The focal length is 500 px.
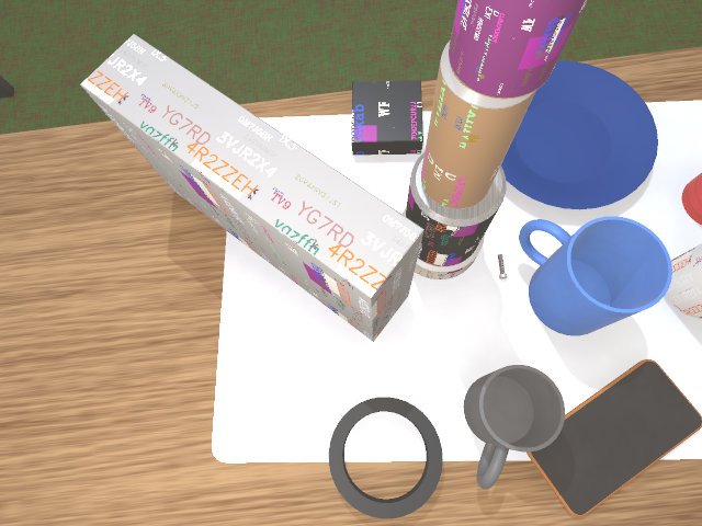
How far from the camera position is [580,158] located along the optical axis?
538mm

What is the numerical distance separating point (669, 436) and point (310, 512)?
32.9cm

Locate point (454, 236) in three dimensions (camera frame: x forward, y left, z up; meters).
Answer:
(0.395, -0.082, 0.021)

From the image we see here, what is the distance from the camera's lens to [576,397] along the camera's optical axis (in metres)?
0.467

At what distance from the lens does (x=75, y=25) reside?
163.0 centimetres

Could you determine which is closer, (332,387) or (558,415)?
(558,415)

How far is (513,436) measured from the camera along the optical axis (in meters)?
0.456

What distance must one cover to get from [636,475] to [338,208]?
1.172ft

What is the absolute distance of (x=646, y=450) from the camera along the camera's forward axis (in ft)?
1.452

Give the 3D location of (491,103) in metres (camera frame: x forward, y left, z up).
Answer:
(0.251, -0.071, 0.080)

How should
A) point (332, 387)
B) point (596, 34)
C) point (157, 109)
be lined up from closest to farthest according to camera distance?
point (157, 109)
point (332, 387)
point (596, 34)

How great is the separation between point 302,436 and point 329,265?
0.219 meters

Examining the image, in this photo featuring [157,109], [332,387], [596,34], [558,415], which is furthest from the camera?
[596,34]

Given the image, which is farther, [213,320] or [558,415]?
[213,320]

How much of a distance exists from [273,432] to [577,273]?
33.8 cm

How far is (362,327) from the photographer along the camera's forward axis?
45.6 cm

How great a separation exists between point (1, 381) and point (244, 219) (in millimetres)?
326

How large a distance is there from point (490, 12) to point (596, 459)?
1.318 feet

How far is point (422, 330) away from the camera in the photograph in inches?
19.45

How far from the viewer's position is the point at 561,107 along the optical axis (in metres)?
0.558

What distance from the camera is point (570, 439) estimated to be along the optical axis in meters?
0.449

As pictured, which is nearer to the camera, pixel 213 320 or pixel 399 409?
pixel 399 409

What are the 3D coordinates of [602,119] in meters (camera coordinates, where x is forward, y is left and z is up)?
(0.550, -0.279, 0.158)
